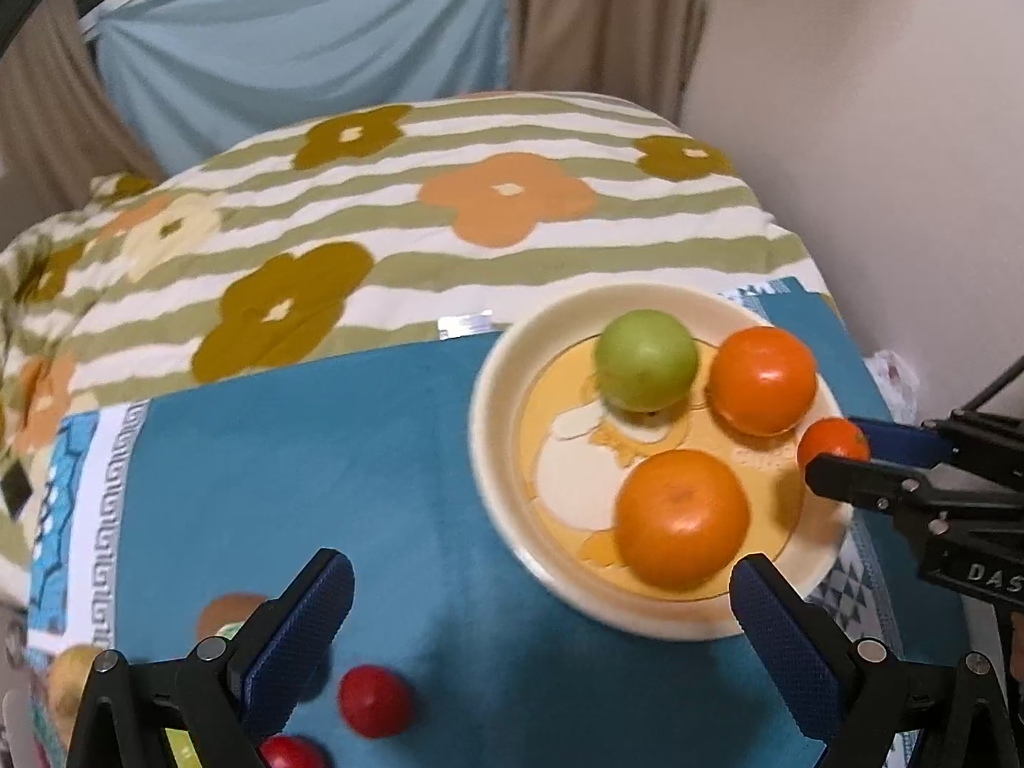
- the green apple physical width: 5.1 centimeters
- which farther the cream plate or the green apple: the cream plate
